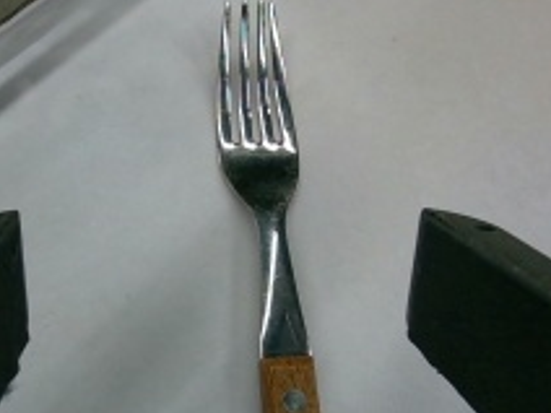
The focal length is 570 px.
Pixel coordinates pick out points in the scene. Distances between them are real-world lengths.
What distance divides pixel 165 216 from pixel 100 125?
1.42 inches

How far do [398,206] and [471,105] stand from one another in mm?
46

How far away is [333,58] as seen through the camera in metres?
0.192

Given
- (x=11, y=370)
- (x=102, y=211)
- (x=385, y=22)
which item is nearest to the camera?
(x=11, y=370)

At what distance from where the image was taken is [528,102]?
199 mm

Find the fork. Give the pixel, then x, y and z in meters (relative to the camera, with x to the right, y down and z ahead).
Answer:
[269, 271], at (-0.002, 0.018, 0.160)

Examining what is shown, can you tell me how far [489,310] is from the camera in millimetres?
86

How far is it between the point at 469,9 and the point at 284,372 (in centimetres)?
14.3

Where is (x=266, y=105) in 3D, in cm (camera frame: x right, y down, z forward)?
(-0.4, -3.2, 18.0)

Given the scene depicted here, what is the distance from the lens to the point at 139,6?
0.612 ft

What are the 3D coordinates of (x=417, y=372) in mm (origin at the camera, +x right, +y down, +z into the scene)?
(37, 44, 159)

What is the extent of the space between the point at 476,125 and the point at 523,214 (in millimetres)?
31

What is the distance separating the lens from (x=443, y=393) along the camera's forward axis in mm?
159

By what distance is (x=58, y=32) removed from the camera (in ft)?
0.582

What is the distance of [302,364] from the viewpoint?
0.478ft

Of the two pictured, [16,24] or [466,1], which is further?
[466,1]

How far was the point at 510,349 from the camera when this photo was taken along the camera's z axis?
83 millimetres

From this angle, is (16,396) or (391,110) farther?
(391,110)
